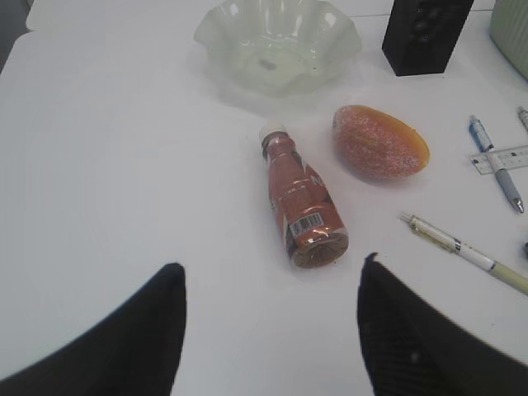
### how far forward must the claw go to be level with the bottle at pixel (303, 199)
23.8 centimetres

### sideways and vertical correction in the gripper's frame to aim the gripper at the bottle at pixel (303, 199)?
Right: 3.1 centimetres, down: 7.2 centimetres

